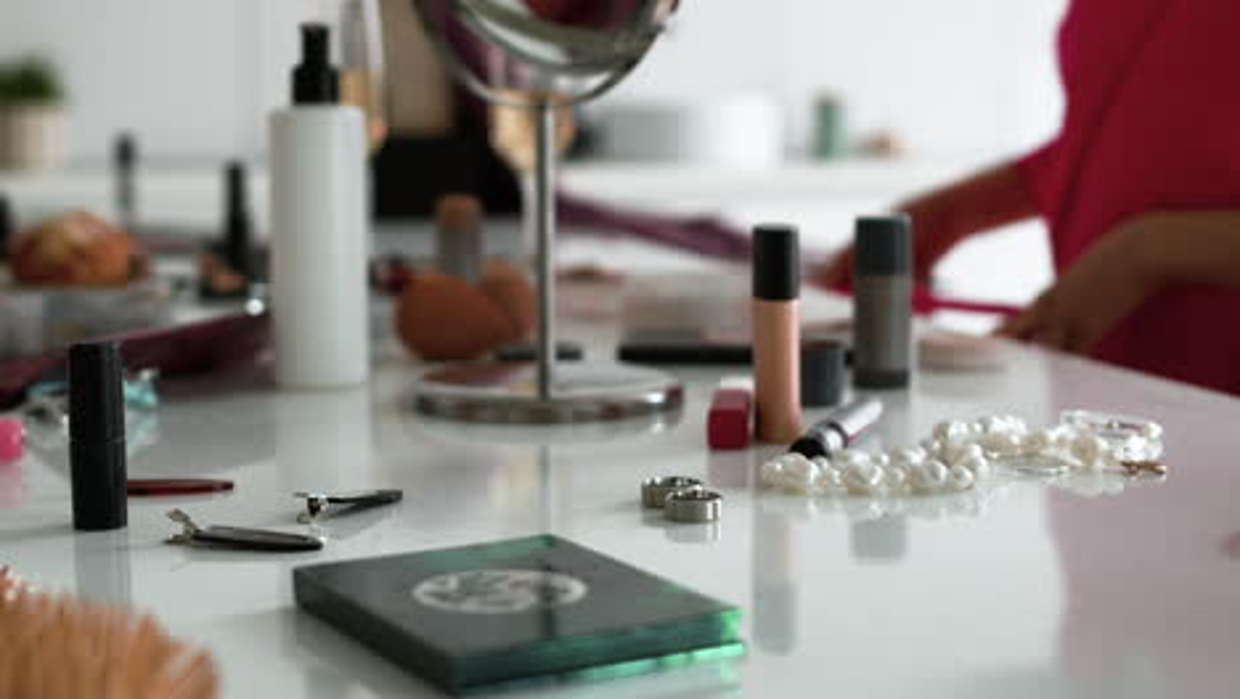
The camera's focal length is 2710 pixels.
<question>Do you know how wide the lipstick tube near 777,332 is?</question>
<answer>0.02 m</answer>
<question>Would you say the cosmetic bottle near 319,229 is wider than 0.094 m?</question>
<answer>no</answer>
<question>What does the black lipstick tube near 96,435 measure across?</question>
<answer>0.02 m</answer>
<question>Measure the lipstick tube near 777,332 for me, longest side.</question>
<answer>0.10 m</answer>
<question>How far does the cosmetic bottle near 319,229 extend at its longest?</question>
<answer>0.19 m</answer>
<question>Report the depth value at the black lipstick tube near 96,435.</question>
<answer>1.11 m</answer>
